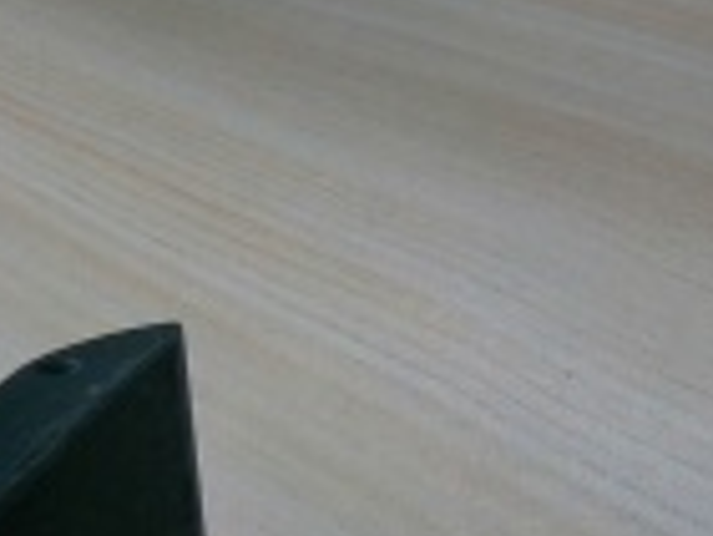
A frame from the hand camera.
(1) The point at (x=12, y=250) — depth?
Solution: 7.6 inches.
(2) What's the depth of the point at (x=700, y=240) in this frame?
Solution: 5.7 inches.
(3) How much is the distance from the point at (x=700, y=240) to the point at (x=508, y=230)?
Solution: 1.1 inches.
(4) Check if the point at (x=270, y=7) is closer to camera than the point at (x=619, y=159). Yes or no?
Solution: No.
